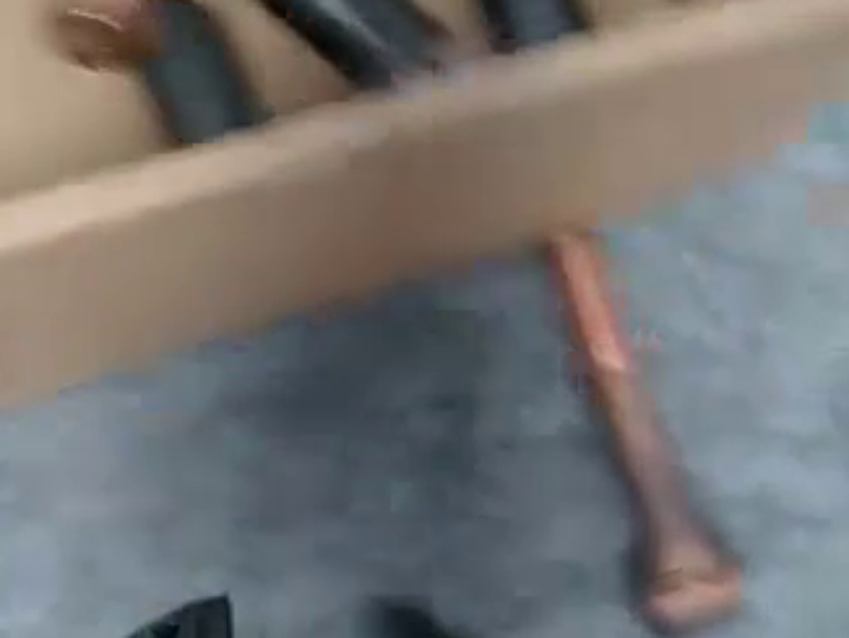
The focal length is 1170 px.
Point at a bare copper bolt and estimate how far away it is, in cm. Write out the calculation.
Location: (686, 571)
Opposite edges: (589, 234), (701, 625)
Size in the image = √((701 − 589)² + (625 − 234)²) = 407 px
True size ≈ 7.4 cm
Distance from the camera = focal length × true size / size in the image = 1170 × 7.4 / 407 = 21.3 cm
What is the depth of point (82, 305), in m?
0.18
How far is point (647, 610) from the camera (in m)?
0.20
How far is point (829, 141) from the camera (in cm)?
23.2
